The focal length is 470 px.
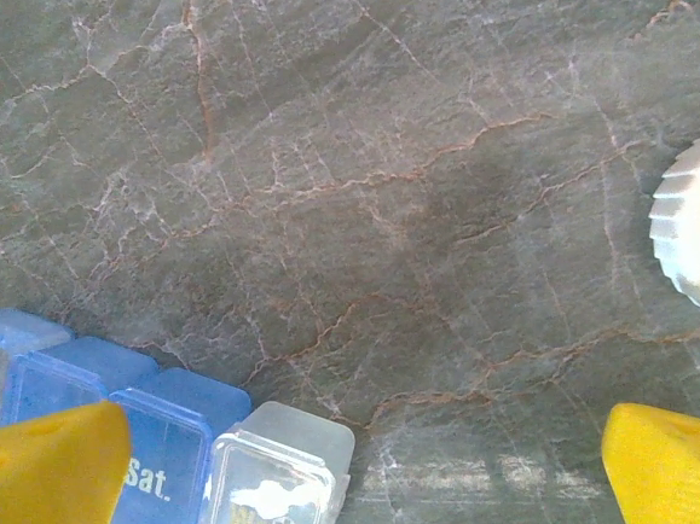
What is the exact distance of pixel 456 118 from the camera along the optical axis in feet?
0.343

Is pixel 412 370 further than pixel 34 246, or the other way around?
pixel 34 246

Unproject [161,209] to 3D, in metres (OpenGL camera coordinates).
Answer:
(-0.051, 0.014, -0.128)

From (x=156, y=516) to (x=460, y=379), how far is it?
0.254ft

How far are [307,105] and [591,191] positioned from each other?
0.068 m

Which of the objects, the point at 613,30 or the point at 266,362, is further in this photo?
the point at 266,362

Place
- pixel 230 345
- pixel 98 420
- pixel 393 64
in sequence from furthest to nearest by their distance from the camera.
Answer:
1. pixel 230 345
2. pixel 393 64
3. pixel 98 420

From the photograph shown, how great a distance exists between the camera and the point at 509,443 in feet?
0.361

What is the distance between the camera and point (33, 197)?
0.139 m

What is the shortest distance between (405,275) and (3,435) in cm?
8.1

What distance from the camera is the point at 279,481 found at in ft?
0.337

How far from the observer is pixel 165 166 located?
126mm

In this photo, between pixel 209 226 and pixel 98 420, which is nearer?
pixel 98 420

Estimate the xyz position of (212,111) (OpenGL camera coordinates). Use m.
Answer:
(-0.035, 0.038, -0.120)

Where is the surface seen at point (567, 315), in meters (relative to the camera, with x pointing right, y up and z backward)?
(0.048, -0.012, -0.103)

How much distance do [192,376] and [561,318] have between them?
93 mm

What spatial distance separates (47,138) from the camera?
0.135m

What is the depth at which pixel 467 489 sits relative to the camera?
11.4cm

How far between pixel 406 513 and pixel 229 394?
0.054m

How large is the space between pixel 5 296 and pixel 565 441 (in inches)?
6.37

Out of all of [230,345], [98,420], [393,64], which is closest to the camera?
[98,420]

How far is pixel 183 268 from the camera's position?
0.128 metres

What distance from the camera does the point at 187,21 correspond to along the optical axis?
11.9 centimetres
